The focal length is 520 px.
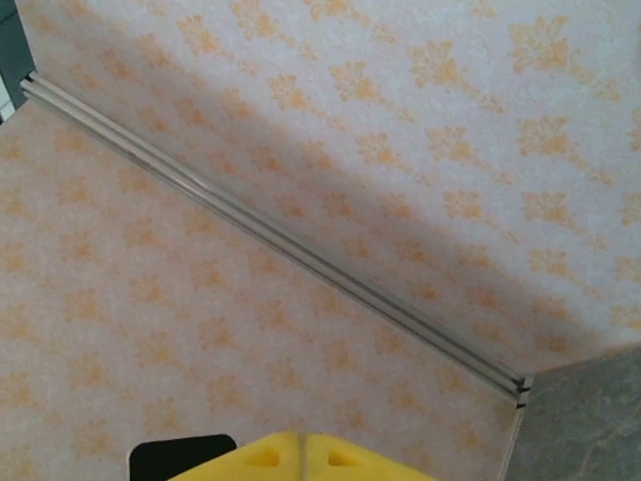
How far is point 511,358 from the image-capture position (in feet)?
2.742

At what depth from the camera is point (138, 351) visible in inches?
28.81

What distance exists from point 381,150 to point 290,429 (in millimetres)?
426

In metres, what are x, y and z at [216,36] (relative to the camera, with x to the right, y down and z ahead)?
(-0.119, -0.231, 0.588)

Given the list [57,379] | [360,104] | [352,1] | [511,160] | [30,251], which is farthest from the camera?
[30,251]

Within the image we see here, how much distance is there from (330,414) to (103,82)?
606 millimetres

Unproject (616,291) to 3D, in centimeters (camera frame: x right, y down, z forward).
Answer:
(34.5, 5.9, 60.1)

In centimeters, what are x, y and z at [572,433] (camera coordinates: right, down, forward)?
(32.1, 24.6, 64.8)

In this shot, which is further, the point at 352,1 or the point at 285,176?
the point at 285,176

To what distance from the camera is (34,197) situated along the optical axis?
778 millimetres

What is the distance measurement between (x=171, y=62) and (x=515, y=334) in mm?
622

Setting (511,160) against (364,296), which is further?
(364,296)

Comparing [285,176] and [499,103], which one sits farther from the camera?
[285,176]

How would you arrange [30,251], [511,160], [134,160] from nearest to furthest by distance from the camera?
[511,160]
[30,251]
[134,160]

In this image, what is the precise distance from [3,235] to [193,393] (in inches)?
14.37

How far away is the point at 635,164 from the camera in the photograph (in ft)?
1.535

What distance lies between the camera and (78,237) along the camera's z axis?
77.3cm

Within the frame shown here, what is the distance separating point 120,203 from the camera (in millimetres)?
812

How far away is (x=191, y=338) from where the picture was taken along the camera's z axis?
0.761m

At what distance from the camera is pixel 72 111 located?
32.54 inches

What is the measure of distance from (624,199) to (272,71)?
1.281 feet

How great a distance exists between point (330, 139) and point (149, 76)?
275mm

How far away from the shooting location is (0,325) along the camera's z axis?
0.693 metres
